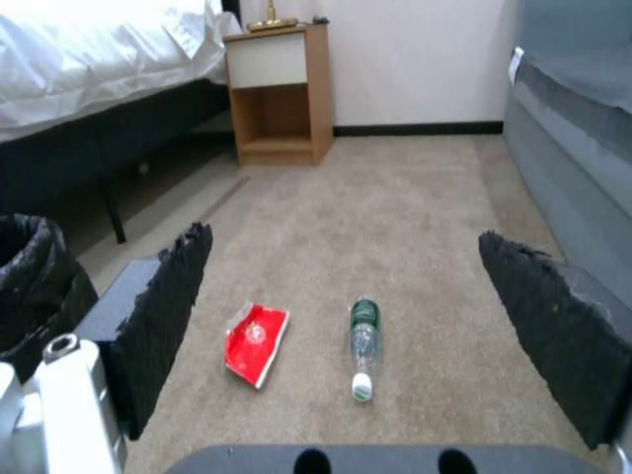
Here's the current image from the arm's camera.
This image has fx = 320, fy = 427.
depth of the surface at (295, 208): 1133 millimetres
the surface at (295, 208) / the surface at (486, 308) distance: 659 millimetres
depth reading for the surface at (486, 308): 673 millimetres
